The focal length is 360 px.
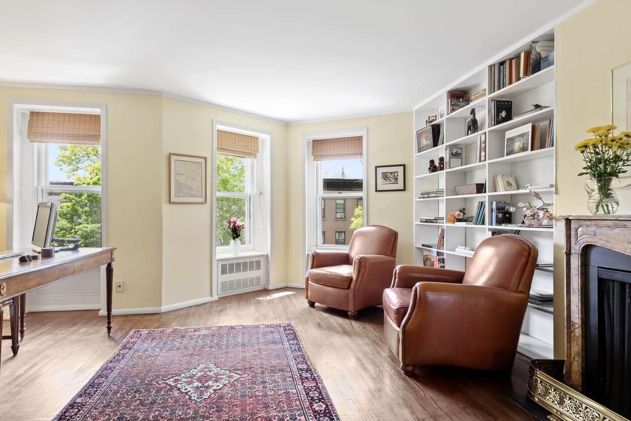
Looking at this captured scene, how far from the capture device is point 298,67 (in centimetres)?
333

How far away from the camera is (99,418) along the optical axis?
72.5 inches

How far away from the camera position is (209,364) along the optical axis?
254 centimetres

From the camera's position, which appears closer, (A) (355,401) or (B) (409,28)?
(A) (355,401)

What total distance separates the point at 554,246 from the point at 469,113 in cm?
181

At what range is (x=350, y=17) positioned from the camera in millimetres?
2511

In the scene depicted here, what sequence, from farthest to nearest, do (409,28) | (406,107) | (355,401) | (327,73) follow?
(406,107) > (327,73) > (409,28) > (355,401)

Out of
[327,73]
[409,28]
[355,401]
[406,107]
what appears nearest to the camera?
[355,401]

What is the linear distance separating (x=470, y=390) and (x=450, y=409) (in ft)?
0.99

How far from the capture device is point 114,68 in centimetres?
329

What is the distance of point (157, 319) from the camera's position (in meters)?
3.69

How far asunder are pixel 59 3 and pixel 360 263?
3.24m

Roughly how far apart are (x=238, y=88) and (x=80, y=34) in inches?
60.4

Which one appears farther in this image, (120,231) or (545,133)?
(120,231)

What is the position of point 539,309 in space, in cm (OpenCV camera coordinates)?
(162, 72, 266)

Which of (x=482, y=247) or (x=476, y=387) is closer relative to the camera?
(x=476, y=387)

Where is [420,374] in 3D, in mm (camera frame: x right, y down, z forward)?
(716, 1121, 2478)

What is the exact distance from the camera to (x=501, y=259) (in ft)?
8.26

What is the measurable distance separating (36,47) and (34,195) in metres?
1.75

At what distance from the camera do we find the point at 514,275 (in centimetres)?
238

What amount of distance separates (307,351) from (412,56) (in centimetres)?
262

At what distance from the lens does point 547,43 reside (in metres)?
2.75

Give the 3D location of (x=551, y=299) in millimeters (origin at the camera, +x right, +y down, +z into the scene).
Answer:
(1695, 638, 2644)
